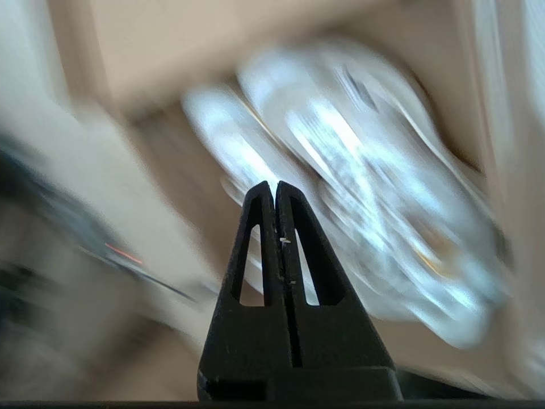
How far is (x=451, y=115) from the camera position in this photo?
0.966ft

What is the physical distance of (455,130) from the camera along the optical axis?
30.2 cm

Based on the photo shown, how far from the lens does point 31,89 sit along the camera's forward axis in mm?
653

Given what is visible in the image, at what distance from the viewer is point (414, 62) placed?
28.5 cm

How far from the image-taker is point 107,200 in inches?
30.71

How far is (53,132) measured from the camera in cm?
71.1

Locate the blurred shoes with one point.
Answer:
[361,170]
